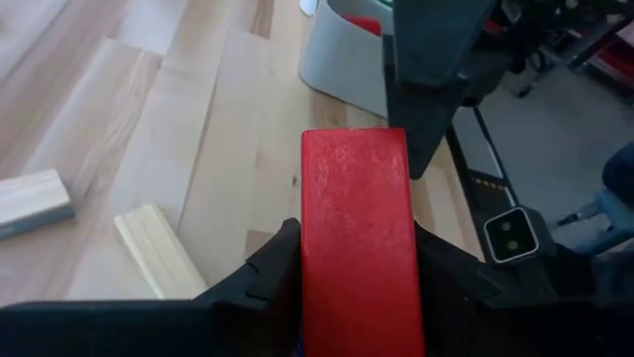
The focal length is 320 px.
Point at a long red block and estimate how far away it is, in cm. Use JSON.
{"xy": [362, 315], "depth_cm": 7.5}
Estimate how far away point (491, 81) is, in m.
0.158
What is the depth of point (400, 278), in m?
0.077
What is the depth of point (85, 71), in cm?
23.0
